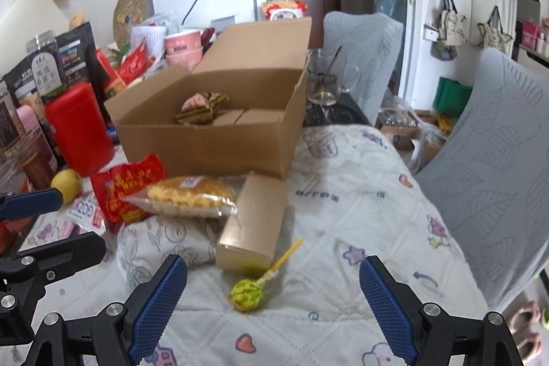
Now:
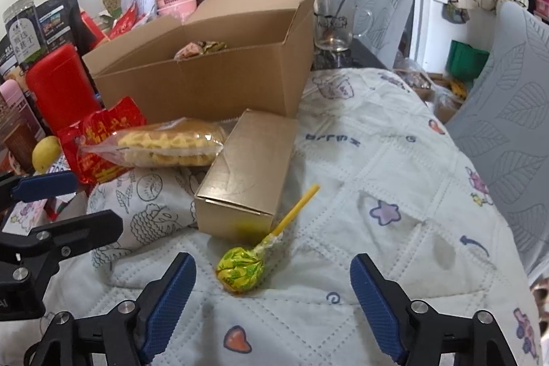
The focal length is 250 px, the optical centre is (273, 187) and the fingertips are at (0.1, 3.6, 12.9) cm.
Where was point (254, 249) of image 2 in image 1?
[257, 280]
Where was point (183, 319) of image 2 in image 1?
[203, 330]
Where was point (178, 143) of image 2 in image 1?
[200, 201]
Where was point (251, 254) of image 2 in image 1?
[255, 284]
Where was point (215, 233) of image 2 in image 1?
[227, 269]
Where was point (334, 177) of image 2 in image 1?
[316, 227]
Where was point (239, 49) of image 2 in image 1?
[246, 121]
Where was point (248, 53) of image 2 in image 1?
[254, 128]
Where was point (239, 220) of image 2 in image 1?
[247, 260]
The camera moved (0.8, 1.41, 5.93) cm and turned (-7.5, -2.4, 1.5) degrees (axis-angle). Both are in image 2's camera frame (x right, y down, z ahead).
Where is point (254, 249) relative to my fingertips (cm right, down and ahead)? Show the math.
Match in image 1: (257, 280)
Lens distortion: small
Corrected for the turn = (257, 280) rotated by (7.5, 2.4, -1.5) degrees = (270, 244)
Shift in x = 270 − 254 = 16 px
Pixels from centre = 270 − 273 = -3 px
Depth = (focal length × move right − pixels from centre × move ahead) ÷ shift = (250 × 0.8 − (-3) × 5.93) ÷ 16 = (200 − (-17.79)) ÷ 16 = 217.79 ÷ 16 = 13.6 cm
Right of the camera = (x − centre x) × depth ÷ focal length = (254 − 273) × 13.6 ÷ 250 = -1.0 cm
Down from the camera = (y − centre y) × depth ÷ focal length = (249 − 187) × 13.6 ÷ 250 = 3.4 cm
From the fingertips = (right, down, depth) − fingertips = (-1.0, 3.4, 13.6) − (0.1, 3.6, 12.9) = (-1.1, -0.2, 0.7) cm
Is that point where the fingertips would close? maybe
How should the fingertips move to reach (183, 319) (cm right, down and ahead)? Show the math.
Match in image 1: (203, 330)
Lens distortion: noticeable, but triangulation still works here
Corrected for the turn = (203, 330) rotated by (7.5, 2.4, -1.5) degrees = (221, 290)
Shift in x = 221 − 183 = 38 px
Pixels from centre = 221 − 273 = -52 px
Depth = (focal length × move right − pixels from centre × move ahead) ÷ shift = (250 × 0.8 − (-52) × 5.93) ÷ 38 = (200 − (-308.36)) ÷ 38 = 508.36 ÷ 38 = 13.4 cm
Right of the camera ≈ -5.7 cm
Down from the camera ≈ 8.3 cm
From the fingertips = (right, down, depth) − fingertips = (-5.7, 8.3, 13.4) − (0.1, 3.6, 12.9) = (-5.8, 4.7, 0.5) cm
Is that point where the fingertips would close? no
